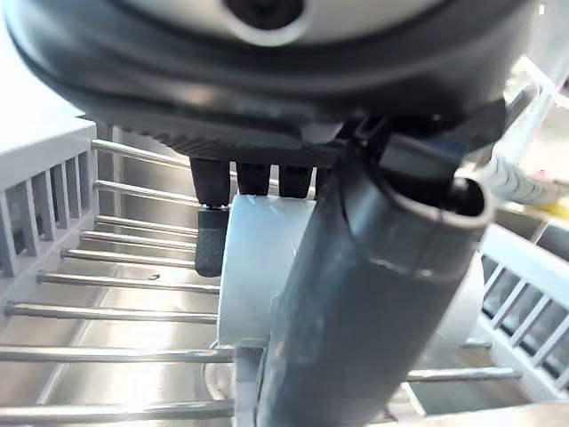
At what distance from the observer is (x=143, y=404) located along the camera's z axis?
0.101m

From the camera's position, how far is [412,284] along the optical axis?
0.195ft

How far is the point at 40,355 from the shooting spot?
103mm

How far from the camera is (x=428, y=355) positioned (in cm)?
12.4

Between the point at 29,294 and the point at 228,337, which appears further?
the point at 29,294

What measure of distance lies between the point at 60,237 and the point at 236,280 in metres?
0.160

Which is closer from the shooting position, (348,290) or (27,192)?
(348,290)

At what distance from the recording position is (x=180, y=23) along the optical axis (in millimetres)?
45

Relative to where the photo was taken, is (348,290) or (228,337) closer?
(348,290)

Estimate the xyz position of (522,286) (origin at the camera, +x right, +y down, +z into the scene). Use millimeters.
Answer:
(166, 46, 200)

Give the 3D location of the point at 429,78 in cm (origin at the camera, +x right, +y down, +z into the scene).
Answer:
(2.5, -2.7, 5.0)

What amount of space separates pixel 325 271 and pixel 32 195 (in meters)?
0.190

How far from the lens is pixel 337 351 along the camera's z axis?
70 millimetres

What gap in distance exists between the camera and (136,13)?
1.63 inches

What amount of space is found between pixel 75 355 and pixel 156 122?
0.105m

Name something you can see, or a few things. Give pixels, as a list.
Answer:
- cup (259, 258)

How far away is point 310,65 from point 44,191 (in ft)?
0.646

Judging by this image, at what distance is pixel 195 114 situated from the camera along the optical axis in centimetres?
6.0
